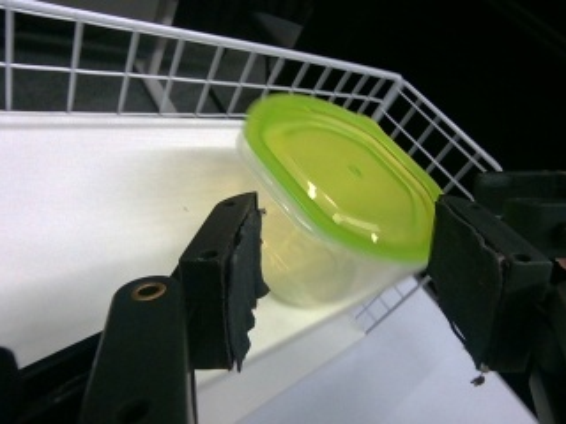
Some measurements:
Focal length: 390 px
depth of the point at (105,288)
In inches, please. The point at (105,288) sits about 6.1 inches away.
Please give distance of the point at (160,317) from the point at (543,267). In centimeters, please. approx 6.9 centimeters
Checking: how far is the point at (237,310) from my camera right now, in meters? Close to 0.084 meters.
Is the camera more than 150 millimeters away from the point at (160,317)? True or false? false
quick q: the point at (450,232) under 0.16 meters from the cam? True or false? true
